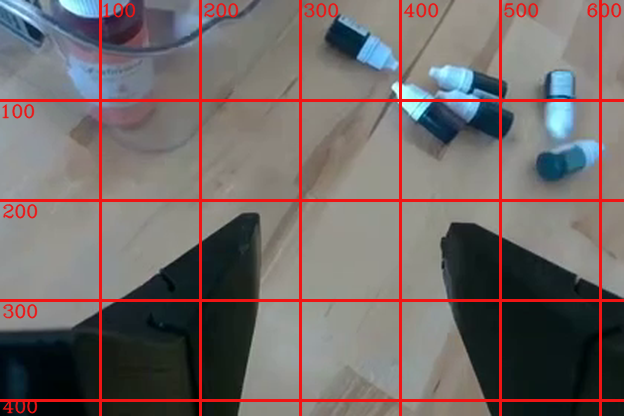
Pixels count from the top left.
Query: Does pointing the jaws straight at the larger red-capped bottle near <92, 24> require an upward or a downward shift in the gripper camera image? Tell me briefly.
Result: In the picture, up.
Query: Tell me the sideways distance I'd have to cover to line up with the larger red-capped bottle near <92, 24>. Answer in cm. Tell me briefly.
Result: 9.4 cm left, more or less.
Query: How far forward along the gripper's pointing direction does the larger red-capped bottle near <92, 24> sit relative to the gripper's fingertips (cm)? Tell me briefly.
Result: Looks like 9.0 cm.
